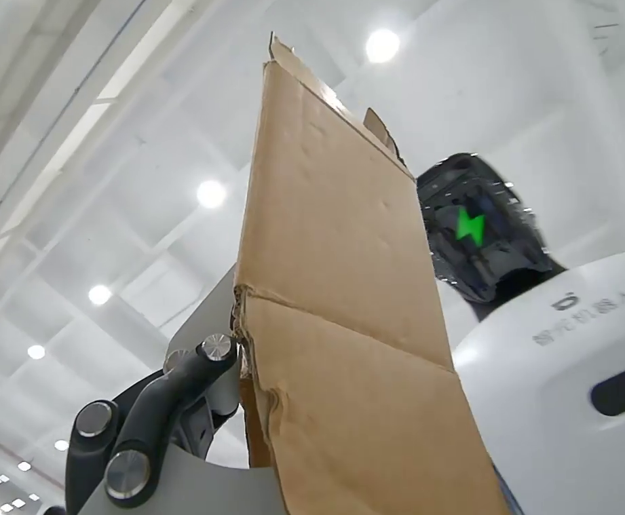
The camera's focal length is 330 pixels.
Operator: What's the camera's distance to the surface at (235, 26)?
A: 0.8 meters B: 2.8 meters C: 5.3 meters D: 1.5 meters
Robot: B
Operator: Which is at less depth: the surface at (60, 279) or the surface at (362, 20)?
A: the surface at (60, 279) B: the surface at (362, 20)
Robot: B
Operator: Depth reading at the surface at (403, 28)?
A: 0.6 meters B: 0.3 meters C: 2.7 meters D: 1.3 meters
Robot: C
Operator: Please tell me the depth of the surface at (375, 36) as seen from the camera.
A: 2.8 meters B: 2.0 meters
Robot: A
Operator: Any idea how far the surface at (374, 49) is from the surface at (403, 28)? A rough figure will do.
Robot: 0.3 meters
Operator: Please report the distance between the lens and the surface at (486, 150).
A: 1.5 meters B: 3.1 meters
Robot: B
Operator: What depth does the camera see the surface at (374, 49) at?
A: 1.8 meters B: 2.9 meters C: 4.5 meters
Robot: B
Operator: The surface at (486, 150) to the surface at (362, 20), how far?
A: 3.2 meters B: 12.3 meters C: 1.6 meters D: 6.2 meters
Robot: C
